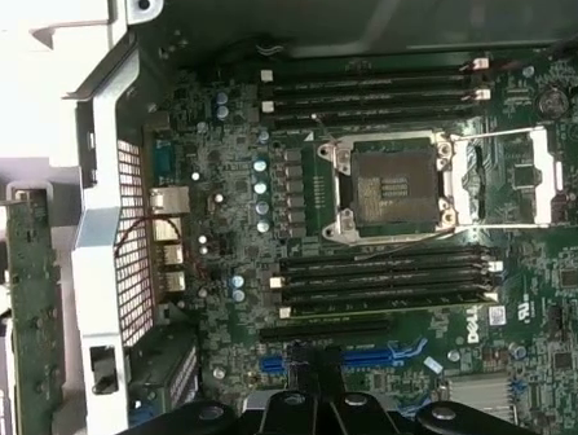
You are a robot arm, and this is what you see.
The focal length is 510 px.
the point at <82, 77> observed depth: 20.2 centimetres
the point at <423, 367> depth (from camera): 35.7 centimetres
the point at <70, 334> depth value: 36.7 centimetres
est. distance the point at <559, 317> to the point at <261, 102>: 25.3 centimetres
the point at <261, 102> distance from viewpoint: 32.9 centimetres
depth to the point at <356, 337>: 35.3 centimetres
